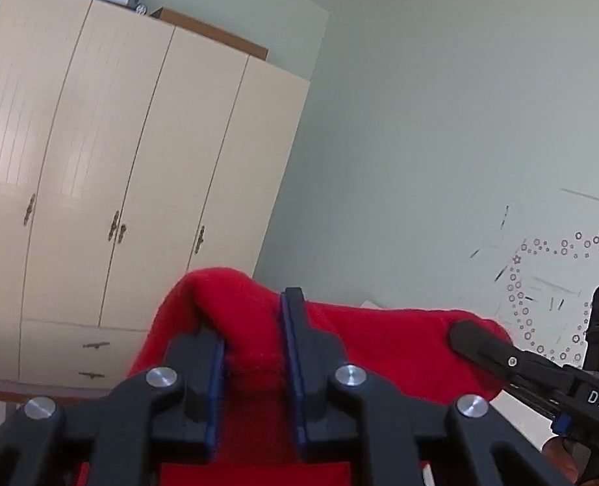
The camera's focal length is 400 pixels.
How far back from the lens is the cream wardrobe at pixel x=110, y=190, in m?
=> 1.569 metres
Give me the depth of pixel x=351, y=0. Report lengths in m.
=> 2.219 metres
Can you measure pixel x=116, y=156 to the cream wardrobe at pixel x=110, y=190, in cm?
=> 15.0 centimetres
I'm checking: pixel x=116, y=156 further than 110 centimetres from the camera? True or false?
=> True
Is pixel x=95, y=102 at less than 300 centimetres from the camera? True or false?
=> True
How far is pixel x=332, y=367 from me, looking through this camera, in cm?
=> 9.0 centimetres
